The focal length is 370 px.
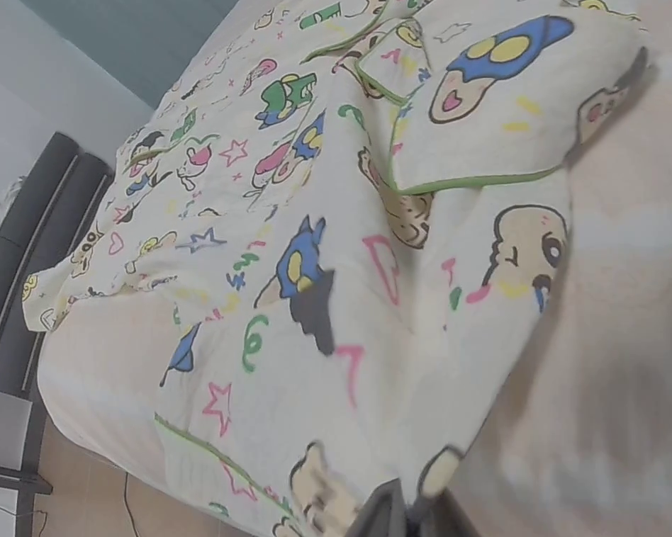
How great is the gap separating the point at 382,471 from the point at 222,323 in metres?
0.109

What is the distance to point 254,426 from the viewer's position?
0.136 m

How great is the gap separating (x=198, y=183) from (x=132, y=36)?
2.058m

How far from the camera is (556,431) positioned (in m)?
0.083

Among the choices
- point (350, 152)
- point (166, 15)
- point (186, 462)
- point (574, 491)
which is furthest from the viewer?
point (166, 15)

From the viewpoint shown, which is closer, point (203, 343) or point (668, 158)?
point (668, 158)

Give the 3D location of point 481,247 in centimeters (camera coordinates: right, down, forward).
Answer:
(3.9, -0.6, 9.3)

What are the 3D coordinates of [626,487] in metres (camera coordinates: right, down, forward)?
(0.076, 0.059, 0.068)

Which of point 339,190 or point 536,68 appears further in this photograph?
point 339,190

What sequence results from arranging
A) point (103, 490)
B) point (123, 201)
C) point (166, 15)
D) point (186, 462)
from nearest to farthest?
point (186, 462)
point (123, 201)
point (103, 490)
point (166, 15)

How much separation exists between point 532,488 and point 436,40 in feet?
0.741

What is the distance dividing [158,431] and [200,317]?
2.78 inches

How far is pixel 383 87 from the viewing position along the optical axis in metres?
0.165

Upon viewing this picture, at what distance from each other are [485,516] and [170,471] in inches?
6.54

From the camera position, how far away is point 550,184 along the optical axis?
0.104m

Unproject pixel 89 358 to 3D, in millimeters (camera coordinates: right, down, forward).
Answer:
(-203, 69, 271)

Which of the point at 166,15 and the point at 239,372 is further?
the point at 166,15

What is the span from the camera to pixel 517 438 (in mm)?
89

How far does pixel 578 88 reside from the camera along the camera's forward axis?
9.0 centimetres

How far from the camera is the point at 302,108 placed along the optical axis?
22.1 centimetres

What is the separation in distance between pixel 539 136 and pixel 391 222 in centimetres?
5.6

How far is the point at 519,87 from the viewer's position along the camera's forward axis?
98mm

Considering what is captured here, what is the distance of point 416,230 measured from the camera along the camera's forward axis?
123 millimetres
